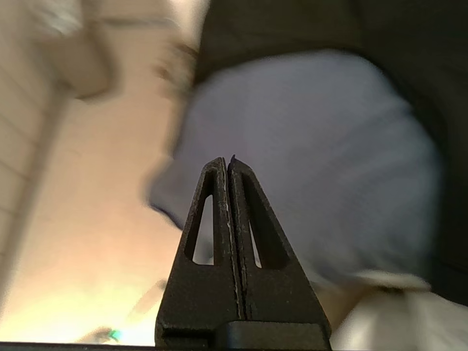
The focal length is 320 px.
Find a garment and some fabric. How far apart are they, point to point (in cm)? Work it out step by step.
Garment: pixel (435, 43), depth ≈ 34.6 cm
Fabric: pixel (305, 112), depth ≈ 36.0 cm
Offset in the image plane ≈ 15.6 cm
Depth offset = 36.0 - 34.6 = 1.4 cm
Total distance = √(offset in the image plane² + depth offset²) = √(15.6² + 1.4²) = 15.7 cm
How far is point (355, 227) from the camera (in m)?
0.376
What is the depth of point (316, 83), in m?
0.365
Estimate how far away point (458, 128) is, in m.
0.312
